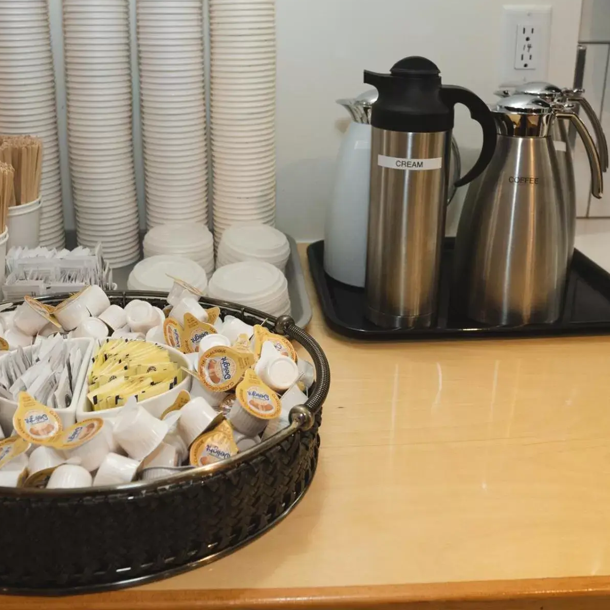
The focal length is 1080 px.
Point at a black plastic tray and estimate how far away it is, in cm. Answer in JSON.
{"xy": [576, 315], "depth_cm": 129.5}
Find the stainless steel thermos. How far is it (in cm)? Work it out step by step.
Pixel: (413, 187)
Endpoints: (396, 326), (426, 59)
Size in the image = sqrt((426 - 396)^2 + (326 - 59)^2) = 269 px
Actual size ≈ 30.2 cm
Distance from the camera = focal length * actual size / size in the image = 1080 * 30.2 / 269 = 121.2 cm
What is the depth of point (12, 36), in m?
1.34
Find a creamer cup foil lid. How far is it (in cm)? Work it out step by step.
Pixel: (257, 397)
Endpoints: (243, 379), (276, 418)
Size in the image = sqrt((276 - 243)^2 + (418 - 379)^2) = 51 px
Actual size ≈ 4.7 cm
Distance from the camera = focal length * actual size / size in the image = 1080 * 4.7 / 51 = 99.5 cm
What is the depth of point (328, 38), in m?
1.49
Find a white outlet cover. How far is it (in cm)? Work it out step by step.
Pixel: (511, 38)
Endpoints: (518, 81), (530, 5)
Size in the image = sqrt((530 - 518)^2 + (81 - 5)^2) = 77 px
Actual size ≈ 10.8 cm
Distance from the camera = focal length * actual size / size in the image = 1080 * 10.8 / 77 = 151.5 cm
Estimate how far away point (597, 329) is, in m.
1.26
